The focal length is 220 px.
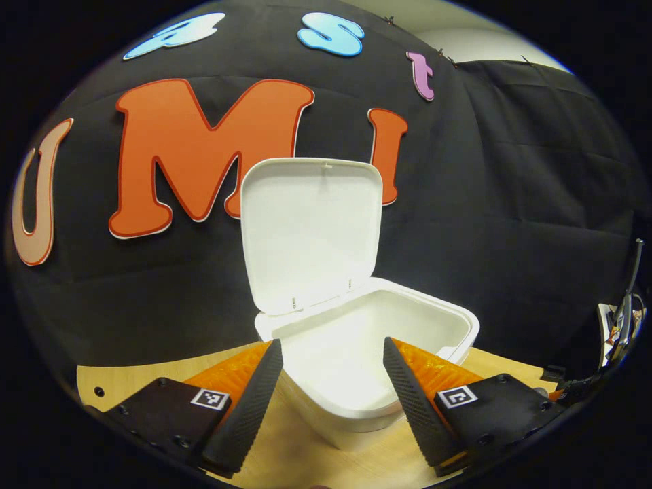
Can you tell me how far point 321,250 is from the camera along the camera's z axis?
287 mm

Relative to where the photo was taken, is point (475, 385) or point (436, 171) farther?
point (436, 171)

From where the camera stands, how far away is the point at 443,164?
62.2 cm

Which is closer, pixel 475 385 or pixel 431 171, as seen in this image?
pixel 475 385

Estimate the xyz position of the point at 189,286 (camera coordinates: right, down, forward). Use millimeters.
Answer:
(-271, 93, 361)

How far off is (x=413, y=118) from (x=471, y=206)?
14.61 inches

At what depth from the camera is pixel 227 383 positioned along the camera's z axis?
7.8 cm

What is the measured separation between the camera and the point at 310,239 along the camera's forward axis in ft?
0.894

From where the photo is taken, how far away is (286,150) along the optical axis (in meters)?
0.384

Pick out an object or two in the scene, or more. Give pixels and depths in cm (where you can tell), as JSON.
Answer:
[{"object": "lid", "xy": [311, 230], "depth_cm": 27.0}, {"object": "garbage bin", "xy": [373, 408]}]

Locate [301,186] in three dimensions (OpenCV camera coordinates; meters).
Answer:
(-0.028, -0.077, 0.243)

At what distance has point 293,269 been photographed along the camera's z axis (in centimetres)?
26.8

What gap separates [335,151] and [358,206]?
235 millimetres

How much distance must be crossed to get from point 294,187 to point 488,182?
640mm

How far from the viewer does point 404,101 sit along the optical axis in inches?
19.69

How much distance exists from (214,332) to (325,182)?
1.466 ft

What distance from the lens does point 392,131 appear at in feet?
1.701

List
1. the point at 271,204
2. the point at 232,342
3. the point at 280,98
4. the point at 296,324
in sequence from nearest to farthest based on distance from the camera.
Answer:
the point at 271,204
the point at 296,324
the point at 280,98
the point at 232,342
